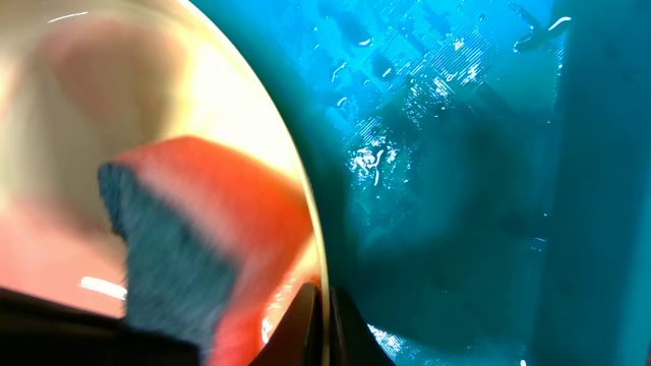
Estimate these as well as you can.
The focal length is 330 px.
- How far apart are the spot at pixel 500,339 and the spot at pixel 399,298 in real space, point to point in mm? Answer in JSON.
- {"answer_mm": 27}
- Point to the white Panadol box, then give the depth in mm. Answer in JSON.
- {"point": null, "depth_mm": null}
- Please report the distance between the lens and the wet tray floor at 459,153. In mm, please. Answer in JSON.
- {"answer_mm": 81}
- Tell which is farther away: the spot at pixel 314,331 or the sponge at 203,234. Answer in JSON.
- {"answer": "sponge at 203,234"}
